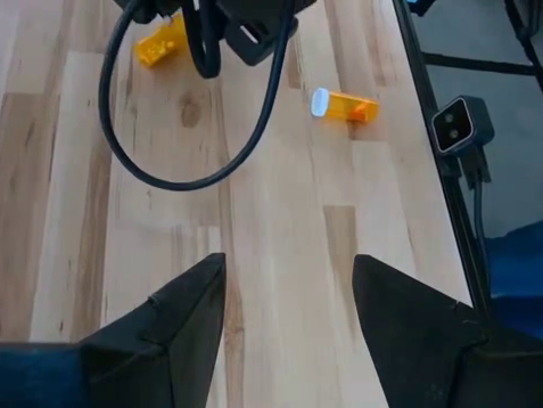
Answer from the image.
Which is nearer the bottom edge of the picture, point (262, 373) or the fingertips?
Point (262, 373)
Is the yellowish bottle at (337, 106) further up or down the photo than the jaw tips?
Up
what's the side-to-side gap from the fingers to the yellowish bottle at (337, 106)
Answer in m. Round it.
Right 0.06 m
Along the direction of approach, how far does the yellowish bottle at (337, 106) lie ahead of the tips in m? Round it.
0.28 m
